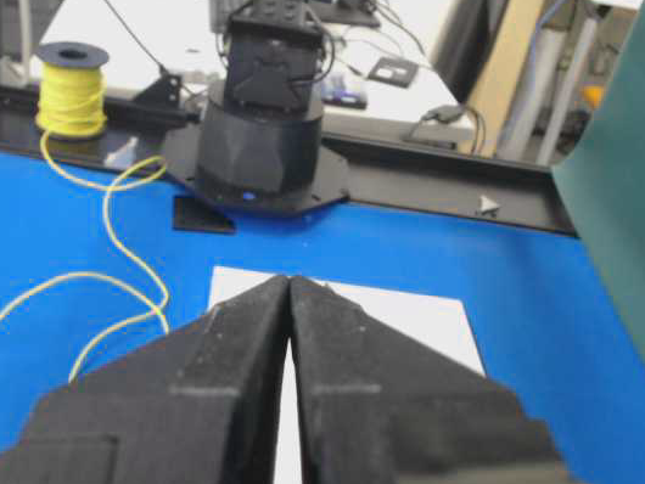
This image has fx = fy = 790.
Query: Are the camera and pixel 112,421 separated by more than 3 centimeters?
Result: yes
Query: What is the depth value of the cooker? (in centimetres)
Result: I can't spot any cooker.
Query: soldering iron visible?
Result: no
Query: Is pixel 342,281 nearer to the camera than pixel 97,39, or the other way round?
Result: The closer one is pixel 342,281.
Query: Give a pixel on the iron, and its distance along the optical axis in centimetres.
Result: The camera can't see the iron from here.
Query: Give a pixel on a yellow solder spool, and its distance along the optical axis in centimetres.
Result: 72,86, 84.6 centimeters
